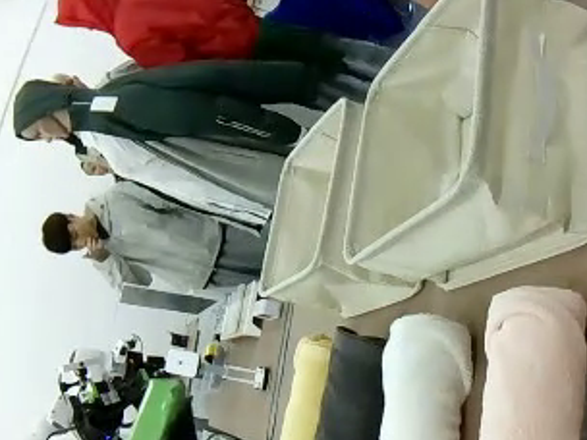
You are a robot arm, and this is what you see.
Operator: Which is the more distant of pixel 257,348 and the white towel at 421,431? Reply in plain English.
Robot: As for pixel 257,348 and the white towel at 421,431, the farther away is pixel 257,348.
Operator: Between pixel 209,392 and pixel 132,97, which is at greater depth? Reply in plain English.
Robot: For pixel 209,392 versus pixel 132,97, the deeper object is pixel 209,392.
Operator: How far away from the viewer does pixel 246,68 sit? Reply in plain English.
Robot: The camera sees pixel 246,68 at a depth of 194 cm.
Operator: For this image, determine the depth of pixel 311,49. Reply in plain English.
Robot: Looking through the camera, pixel 311,49 is about 212 cm away.
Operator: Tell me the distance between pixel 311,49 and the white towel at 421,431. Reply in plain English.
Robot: Between pixel 311,49 and the white towel at 421,431, the distance is 168 cm.
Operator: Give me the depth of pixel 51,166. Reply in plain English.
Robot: The estimated depth of pixel 51,166 from the camera is 438 cm.
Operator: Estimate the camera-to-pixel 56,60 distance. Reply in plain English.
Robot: The camera is separated from pixel 56,60 by 443 cm.
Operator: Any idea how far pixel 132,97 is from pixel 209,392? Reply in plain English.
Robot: The segment joining pixel 132,97 and pixel 209,392 has a length of 128 cm.
